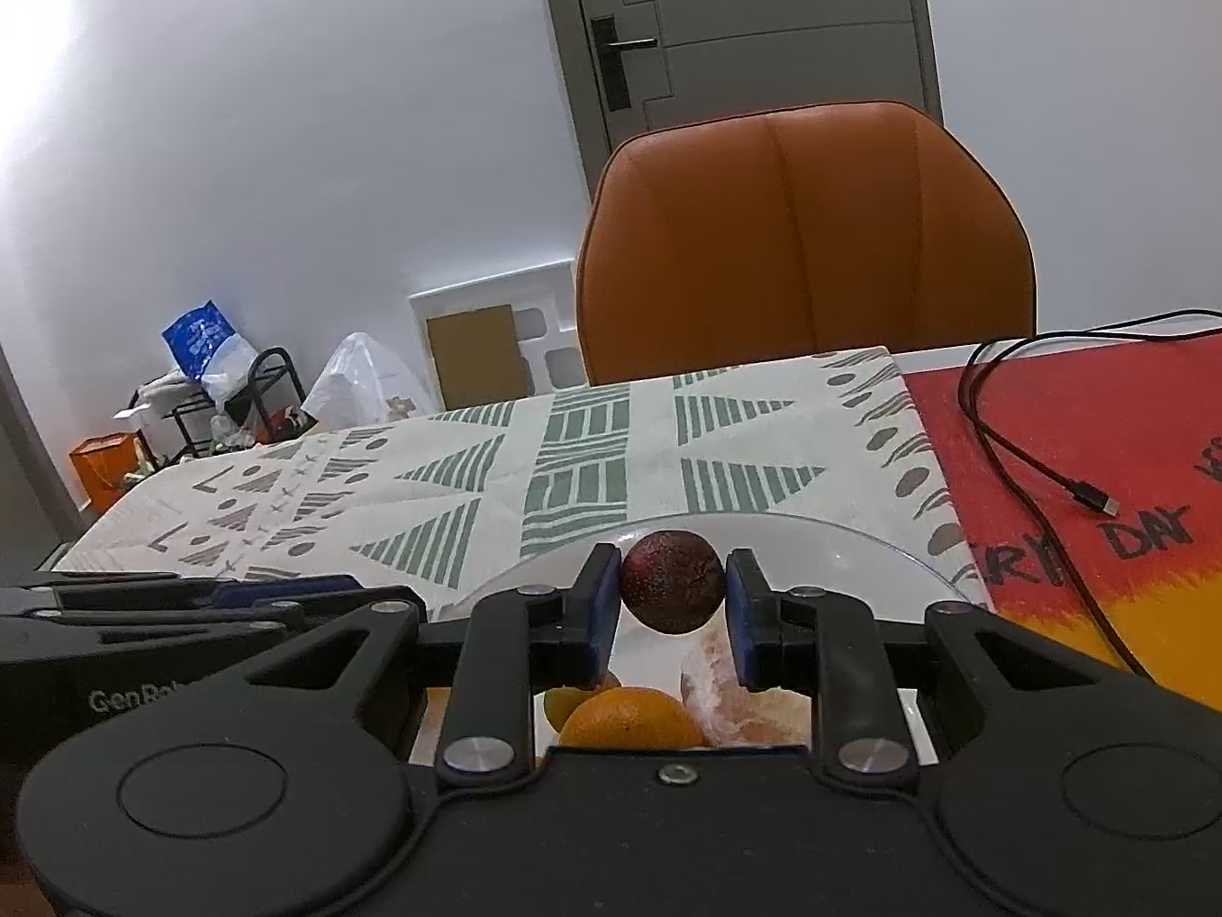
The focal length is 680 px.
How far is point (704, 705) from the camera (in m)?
0.201
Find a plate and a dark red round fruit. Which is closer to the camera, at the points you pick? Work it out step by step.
Plate: pixel (883, 553), depth ≈ 22.7 cm
Dark red round fruit: pixel (669, 582), depth ≈ 12.4 cm
Compare the depths: 12.4 < 22.7
Closer: dark red round fruit
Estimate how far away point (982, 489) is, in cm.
31.0
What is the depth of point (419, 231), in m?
1.627
